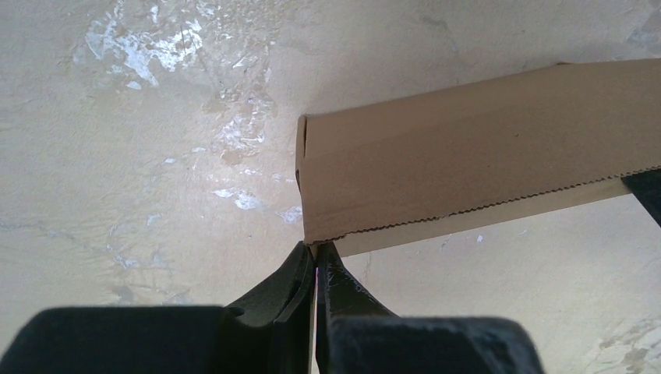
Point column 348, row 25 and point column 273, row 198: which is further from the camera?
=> point column 273, row 198
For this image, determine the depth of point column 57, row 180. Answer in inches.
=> 9.2
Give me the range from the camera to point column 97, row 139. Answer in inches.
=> 8.8
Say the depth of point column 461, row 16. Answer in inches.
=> 8.1
